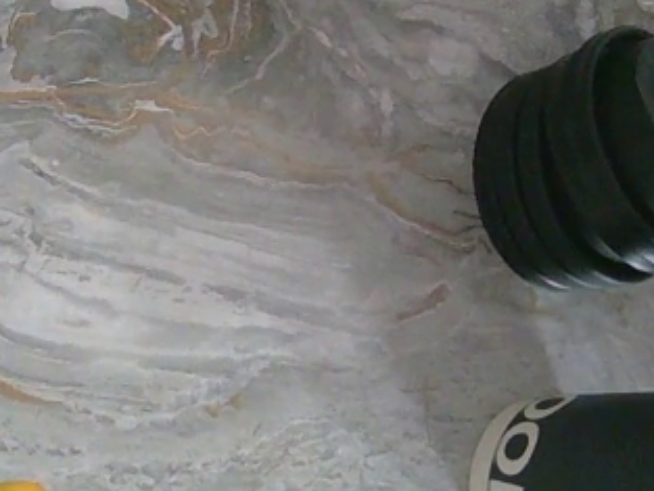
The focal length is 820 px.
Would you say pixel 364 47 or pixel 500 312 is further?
pixel 500 312

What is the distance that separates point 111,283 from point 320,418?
80mm

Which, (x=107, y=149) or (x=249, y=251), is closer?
(x=107, y=149)

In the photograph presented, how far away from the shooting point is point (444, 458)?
0.29 m

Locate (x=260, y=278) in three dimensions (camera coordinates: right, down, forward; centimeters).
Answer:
(-2.0, 1.0, 25.8)

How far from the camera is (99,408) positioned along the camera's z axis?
23.1cm

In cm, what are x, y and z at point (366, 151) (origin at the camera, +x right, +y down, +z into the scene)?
(1.4, -3.2, 28.1)

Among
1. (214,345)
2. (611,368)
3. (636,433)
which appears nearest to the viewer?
(636,433)

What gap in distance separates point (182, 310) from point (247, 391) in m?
0.03

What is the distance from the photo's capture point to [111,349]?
0.23 meters

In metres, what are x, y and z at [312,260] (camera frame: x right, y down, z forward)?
(-0.004, 0.005, 0.268)

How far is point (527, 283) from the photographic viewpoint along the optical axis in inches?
12.42

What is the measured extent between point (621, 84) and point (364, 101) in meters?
0.09

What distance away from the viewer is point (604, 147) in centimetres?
26.2

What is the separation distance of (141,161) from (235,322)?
0.06 m

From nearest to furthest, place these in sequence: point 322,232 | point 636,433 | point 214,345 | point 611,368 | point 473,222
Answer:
point 636,433, point 214,345, point 322,232, point 473,222, point 611,368

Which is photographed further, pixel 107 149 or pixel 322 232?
pixel 322 232

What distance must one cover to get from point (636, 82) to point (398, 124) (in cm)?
8.2

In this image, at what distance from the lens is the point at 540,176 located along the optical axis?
278mm

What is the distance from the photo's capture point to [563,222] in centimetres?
27.9

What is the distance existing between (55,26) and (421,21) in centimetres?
13.0

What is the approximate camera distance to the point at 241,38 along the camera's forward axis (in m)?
0.26

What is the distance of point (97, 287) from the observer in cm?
23.2
